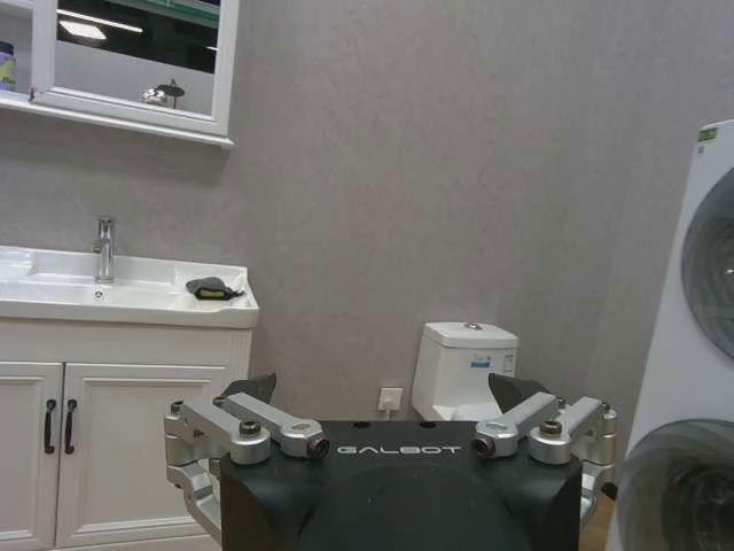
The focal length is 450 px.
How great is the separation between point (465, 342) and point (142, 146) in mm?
1206

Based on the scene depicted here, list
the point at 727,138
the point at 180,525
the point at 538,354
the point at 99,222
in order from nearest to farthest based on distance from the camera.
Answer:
the point at 727,138 < the point at 180,525 < the point at 99,222 < the point at 538,354

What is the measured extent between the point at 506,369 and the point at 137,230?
4.378 feet

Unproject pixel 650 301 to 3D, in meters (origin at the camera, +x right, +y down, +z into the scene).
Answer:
(1.146, 0.090, 1.754)

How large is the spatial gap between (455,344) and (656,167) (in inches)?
42.98

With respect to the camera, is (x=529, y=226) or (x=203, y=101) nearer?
(x=203, y=101)

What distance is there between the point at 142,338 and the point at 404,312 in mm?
946

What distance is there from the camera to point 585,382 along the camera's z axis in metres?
2.01

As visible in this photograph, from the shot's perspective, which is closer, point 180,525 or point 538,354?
point 180,525

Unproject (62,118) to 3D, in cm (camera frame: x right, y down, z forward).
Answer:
(-83.9, -44.9, 124.9)

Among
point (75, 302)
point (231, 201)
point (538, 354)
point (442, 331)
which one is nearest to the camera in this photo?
point (75, 302)

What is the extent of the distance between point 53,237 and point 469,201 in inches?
53.87

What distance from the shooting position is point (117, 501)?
1.03 m

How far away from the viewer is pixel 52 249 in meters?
1.29

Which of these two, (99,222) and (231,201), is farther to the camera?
(231,201)

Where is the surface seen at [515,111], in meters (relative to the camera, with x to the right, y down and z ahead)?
(0.581, -0.626, 1.675)

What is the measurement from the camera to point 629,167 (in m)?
1.86

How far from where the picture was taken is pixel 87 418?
97.5 cm

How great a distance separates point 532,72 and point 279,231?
1118mm

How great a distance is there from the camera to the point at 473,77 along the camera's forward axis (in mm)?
1601

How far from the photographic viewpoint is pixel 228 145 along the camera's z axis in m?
1.29

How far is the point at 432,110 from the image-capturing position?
1.58 metres

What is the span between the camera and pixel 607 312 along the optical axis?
192.7 cm
